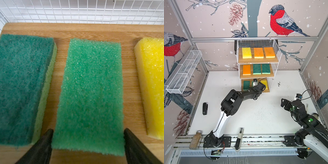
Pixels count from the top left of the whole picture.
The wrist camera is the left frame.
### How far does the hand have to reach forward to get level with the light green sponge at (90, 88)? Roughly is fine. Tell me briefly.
Something like 1 inch.

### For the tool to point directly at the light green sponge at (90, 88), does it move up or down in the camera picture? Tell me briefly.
Camera frame says up.

